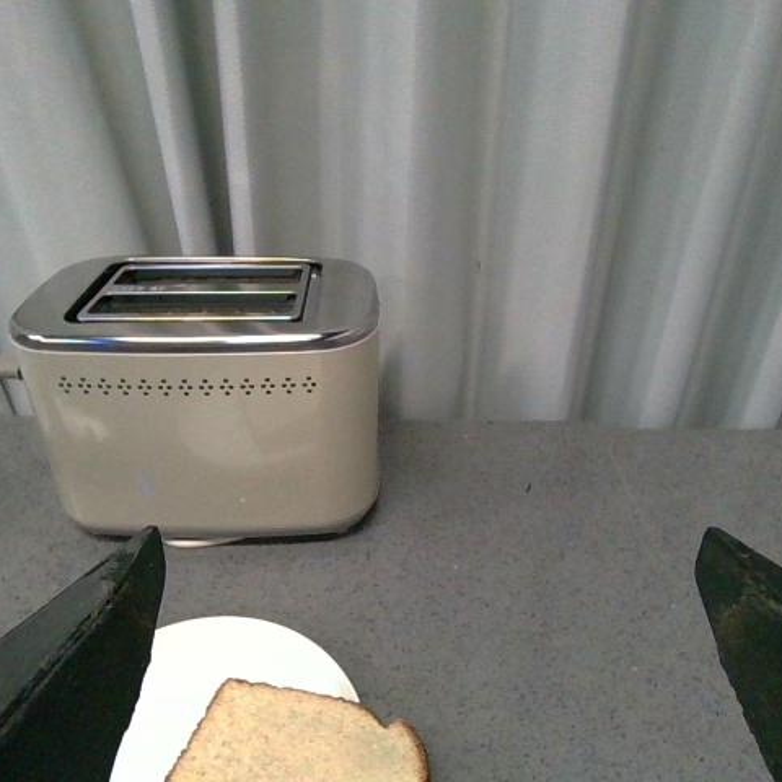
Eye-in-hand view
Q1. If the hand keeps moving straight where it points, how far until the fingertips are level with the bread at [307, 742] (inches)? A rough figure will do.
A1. Roughly 5 inches ahead of the tips.

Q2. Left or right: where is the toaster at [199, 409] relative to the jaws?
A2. Left for the toaster at [199, 409].

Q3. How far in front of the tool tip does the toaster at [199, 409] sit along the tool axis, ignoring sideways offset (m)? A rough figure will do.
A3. 0.29 meters forward.

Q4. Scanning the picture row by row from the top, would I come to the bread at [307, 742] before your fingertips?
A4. No.

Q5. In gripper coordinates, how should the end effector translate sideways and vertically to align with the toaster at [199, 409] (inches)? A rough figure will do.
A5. You'd move 5 inches left and 6 inches down.

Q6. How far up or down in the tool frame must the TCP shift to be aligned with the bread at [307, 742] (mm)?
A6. It's 258 millimeters down in the gripper's frame.

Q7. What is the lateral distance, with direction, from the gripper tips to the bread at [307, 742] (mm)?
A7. It's 38 millimeters left.

